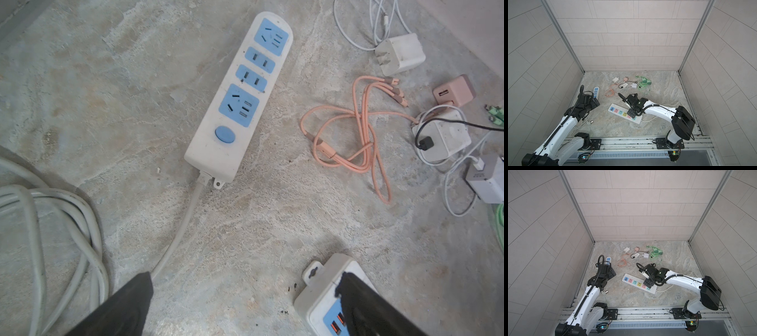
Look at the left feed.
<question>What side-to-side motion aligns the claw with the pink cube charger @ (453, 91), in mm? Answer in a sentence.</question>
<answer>Lining my fingers up with the pink cube charger @ (453, 91) takes a sideways move of 325 millimeters right.</answer>
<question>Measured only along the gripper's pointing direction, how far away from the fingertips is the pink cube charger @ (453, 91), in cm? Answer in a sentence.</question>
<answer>Projected onto the approach axis, the distance from the fingertips to the pink cube charger @ (453, 91) comes to 26 centimeters.</answer>
